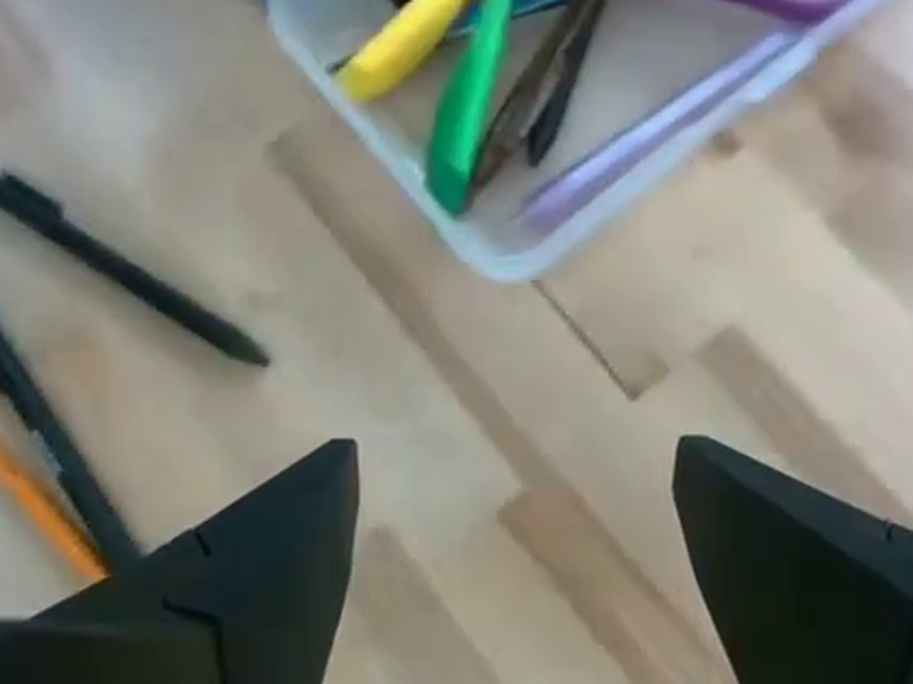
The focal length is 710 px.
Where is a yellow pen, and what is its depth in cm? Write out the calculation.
Position in the image: (407, 29)
Edges: (397, 10), (434, 47)
Span in pixels = √((434 - 397)² + (47 - 10)²) = 52 px
Real span ≈ 1.7 cm
Depth = focal length · real span / span in pixels = 710 · 1.7 / 52 = 23.2 cm
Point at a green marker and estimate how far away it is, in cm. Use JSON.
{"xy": [470, 87], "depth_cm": 21.8}
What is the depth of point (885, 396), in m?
0.22
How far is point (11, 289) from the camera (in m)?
0.26
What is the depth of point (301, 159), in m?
0.25
